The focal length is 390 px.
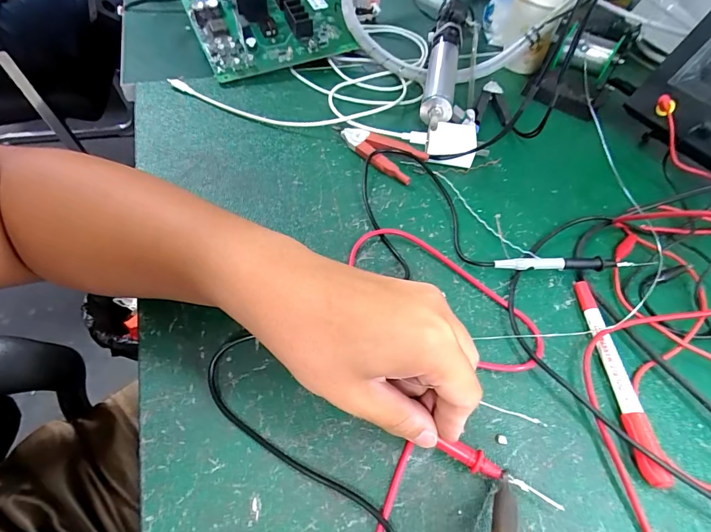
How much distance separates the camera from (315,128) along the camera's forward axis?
0.397 meters

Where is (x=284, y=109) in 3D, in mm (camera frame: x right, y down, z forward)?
(-76, -167, 418)

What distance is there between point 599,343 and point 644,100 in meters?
0.296

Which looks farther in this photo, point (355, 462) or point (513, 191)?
point (513, 191)

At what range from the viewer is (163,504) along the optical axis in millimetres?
203

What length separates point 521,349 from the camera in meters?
0.272

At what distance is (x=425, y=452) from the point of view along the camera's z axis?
0.228 meters

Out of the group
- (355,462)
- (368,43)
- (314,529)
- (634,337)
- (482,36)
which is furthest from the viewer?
(482,36)

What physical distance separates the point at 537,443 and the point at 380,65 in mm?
437

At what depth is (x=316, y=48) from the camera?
18.33 inches

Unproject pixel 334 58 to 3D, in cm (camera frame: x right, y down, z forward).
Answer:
(-2.6, -25.5, 48.0)

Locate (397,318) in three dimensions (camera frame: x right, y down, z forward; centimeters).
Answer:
(1.9, 2.4, 17.7)

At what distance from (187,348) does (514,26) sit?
54.7 centimetres

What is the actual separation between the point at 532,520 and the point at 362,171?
0.295 meters

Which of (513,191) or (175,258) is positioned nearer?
(175,258)

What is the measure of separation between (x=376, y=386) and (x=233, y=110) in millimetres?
340

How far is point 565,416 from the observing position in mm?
248

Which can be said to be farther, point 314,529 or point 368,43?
point 368,43

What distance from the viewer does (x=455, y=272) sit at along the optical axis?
1.010 feet

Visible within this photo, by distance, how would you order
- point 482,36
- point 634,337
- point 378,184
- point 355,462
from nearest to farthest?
point 355,462 < point 634,337 < point 378,184 < point 482,36

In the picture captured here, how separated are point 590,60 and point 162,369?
1.668 ft

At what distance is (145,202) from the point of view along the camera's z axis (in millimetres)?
233

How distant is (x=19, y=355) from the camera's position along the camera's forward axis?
1.158 feet
